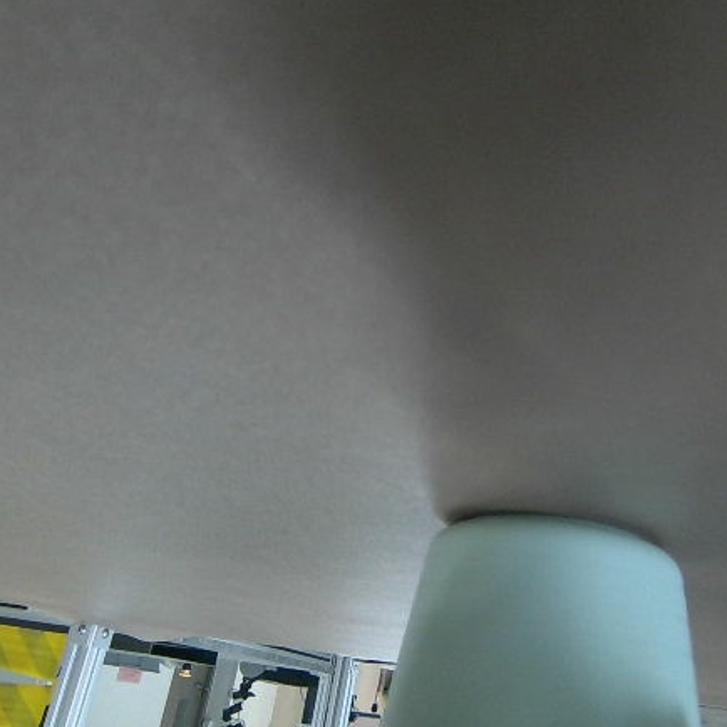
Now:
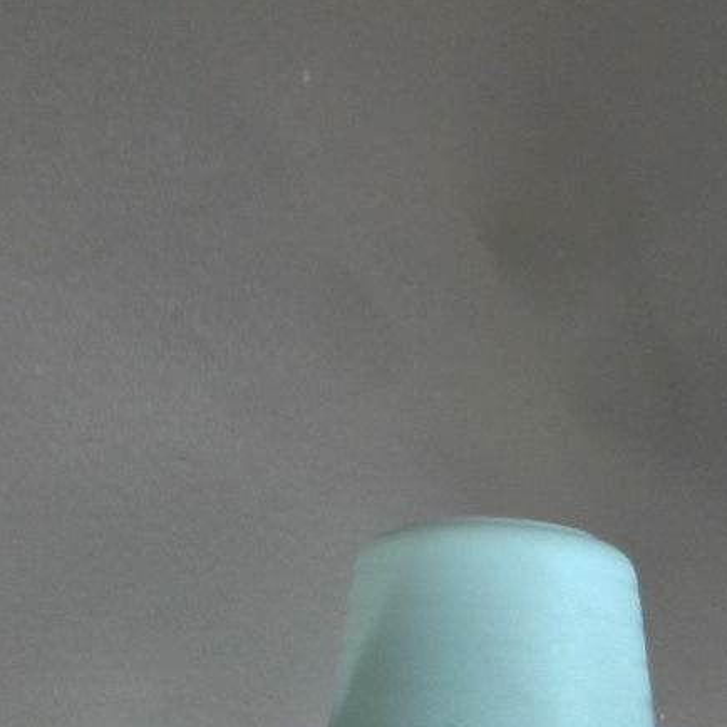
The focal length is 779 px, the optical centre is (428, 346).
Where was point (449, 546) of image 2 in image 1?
moved
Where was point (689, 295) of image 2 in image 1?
out of view
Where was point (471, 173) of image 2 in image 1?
out of view
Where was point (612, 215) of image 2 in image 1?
out of view
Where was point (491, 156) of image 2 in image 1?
out of view
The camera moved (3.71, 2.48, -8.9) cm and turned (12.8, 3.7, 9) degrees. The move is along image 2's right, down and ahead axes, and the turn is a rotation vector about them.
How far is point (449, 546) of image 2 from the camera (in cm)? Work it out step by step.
Match in image 1: it moved, so can't triangulate
Depth ≈ 12.4 cm
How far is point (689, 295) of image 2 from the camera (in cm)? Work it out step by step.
Match in image 1: out of view, so can't triangulate
Depth ≈ 17.7 cm
